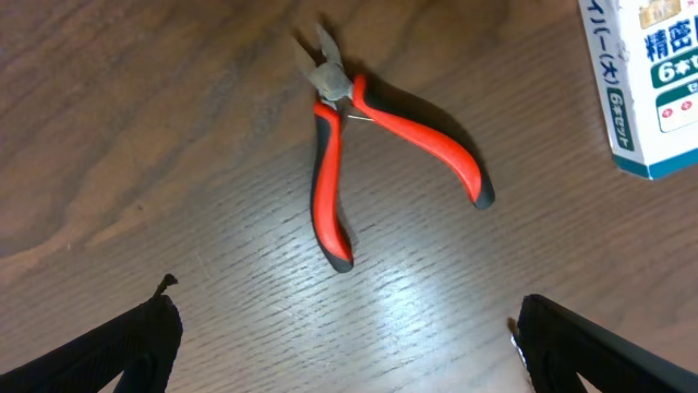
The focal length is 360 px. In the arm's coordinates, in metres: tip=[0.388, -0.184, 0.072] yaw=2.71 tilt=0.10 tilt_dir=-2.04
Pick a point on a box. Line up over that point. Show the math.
Box: pixel (640, 31)
Spot straight below the gripper: (345, 211)
Offset right in the image: about 0.105 m
Offset up in the image: about 0.078 m
Image right, in the arm's axes = (cos(yaw), sin(yaw)) = (cos(2.71), sin(2.71)) = (-0.908, 0.418)
Image up, in the arm's axes = (-sin(yaw), cos(yaw)) = (-0.418, -0.908)
Move = offset right * image right + offset up * image up = 0.105 * (-0.908, 0.418) + 0.078 * (-0.418, -0.908) = (-0.128, -0.027) m
Goal = tip + move = (0.388, -0.184) + (-0.128, -0.027) = (0.260, -0.211) m
Distance to move = sqrt((-0.128)^2 + (-0.027)^2) = 0.131 m
Lined up before the move (within 0.02 m)? 0.131 >= 0.02, so no
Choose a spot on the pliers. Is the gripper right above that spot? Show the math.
Pliers: pixel (328, 78)
Spot straight below the gripper: (345, 211)
Offset right in the image: about -0.007 m
Offset up in the image: about 0.062 m
Image right, in the arm's axes = (cos(yaw), sin(yaw)) = (cos(2.71), sin(2.71)) = (-0.908, 0.418)
Image up, in the arm's axes = (-sin(yaw), cos(yaw)) = (-0.418, -0.908)
Move = offset right * image right + offset up * image up = -0.007 * (-0.908, 0.418) + 0.062 * (-0.418, -0.908) = (-0.020, -0.059) m
Goal = tip + move = (0.388, -0.184) + (-0.020, -0.059) = (0.368, -0.243) m
Distance to move = sqrt((-0.020)^2 + (-0.059)^2) = 0.062 m
Lined up (within 0.02 m)? 0.062 >= 0.02, so no
